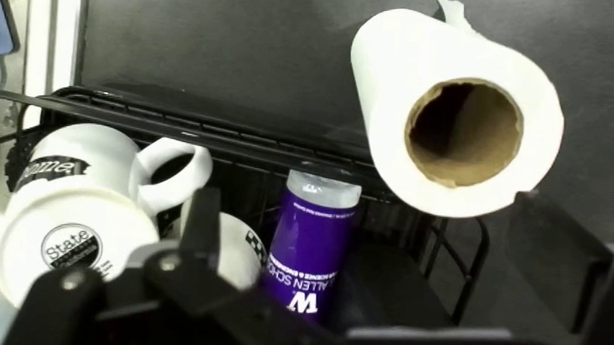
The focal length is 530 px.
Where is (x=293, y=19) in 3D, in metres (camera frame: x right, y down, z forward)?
(-0.010, -0.113, 0.383)

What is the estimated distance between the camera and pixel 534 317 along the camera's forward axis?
45.4 centimetres

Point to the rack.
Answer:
(210,136)

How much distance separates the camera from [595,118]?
15.73 inches

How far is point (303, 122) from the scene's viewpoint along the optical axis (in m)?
0.408

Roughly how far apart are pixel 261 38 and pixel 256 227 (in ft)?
0.463

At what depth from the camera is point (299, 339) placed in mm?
86

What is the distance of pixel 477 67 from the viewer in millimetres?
188

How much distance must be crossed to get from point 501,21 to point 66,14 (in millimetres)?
318

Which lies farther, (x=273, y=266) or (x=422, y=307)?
(x=273, y=266)

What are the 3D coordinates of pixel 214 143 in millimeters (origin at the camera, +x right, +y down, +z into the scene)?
(-53, -16, 296)

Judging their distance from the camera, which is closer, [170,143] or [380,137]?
[380,137]

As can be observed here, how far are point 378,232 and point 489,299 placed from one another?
129 millimetres

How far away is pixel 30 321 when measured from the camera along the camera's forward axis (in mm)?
91

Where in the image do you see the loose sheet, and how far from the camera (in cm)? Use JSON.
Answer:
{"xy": [454, 11], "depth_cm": 36.9}

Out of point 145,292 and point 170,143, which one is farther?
point 170,143

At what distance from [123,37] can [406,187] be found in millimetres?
281

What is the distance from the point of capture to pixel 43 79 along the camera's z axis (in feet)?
1.313

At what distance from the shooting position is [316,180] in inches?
13.12
